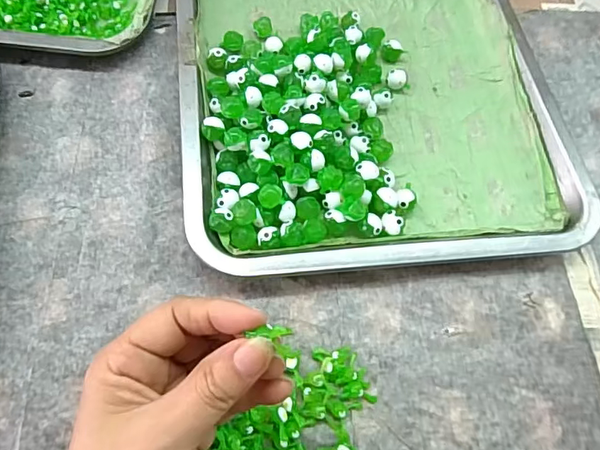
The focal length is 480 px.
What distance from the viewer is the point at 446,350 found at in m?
0.308

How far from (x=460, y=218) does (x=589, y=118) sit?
0.142 m

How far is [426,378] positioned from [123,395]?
0.578 feet

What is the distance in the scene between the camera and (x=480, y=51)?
0.386m

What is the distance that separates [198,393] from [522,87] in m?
0.316

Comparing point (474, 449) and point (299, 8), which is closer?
point (474, 449)

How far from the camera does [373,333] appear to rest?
1.003 ft

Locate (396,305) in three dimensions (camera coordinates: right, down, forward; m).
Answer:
(0.056, 0.047, 0.313)

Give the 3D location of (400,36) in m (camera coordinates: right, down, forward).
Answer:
(0.079, -0.153, 0.385)

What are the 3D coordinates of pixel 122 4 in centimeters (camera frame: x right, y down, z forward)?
(-14.4, -17.8, 35.7)

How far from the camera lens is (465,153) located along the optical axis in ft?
1.167

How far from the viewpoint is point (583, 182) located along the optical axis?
1.108 ft

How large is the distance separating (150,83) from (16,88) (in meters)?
0.099

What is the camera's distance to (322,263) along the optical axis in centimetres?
29.5

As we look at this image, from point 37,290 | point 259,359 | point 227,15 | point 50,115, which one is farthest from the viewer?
point 227,15

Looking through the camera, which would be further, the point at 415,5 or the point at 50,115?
the point at 415,5

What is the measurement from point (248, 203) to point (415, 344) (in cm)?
12.8

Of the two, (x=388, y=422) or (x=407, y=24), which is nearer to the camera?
(x=388, y=422)

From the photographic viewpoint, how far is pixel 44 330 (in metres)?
0.276

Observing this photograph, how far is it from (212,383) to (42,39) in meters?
0.281

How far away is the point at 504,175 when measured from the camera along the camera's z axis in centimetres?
35.2

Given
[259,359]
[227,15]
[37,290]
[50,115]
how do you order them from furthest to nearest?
1. [227,15]
2. [50,115]
3. [37,290]
4. [259,359]

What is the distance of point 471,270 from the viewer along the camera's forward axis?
0.327 metres
